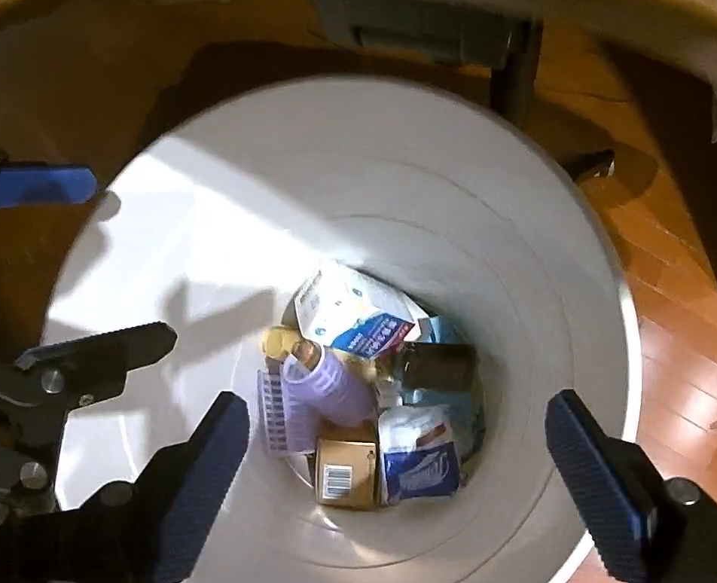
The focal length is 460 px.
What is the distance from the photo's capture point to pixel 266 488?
1.007 feet

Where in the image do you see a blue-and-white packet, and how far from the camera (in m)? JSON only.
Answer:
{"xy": [423, 459], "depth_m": 0.300}

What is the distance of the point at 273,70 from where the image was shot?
1077 mm

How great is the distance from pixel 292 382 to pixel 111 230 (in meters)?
0.177

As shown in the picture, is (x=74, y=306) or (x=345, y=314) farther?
(x=345, y=314)

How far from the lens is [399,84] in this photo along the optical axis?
0.197 metres

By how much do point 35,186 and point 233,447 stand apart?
5.59 inches

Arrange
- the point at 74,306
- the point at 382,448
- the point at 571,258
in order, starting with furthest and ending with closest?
1. the point at 382,448
2. the point at 74,306
3. the point at 571,258

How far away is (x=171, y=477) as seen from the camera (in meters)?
0.079

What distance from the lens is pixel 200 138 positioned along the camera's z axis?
0.228m

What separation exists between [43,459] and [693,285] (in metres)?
1.062

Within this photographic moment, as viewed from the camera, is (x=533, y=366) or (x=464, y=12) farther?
(x=533, y=366)

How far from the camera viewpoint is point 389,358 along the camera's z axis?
35.6 centimetres

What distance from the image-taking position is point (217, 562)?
20.7 cm

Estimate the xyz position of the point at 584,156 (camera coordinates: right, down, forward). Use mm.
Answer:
(486, -295, 891)

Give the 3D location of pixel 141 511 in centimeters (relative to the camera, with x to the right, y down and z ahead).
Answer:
(-4.0, 3.9, 7.0)

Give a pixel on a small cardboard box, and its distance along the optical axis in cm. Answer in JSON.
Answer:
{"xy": [348, 470], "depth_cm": 33.4}

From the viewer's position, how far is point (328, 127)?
0.234 m

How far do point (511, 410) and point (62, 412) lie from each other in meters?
0.249
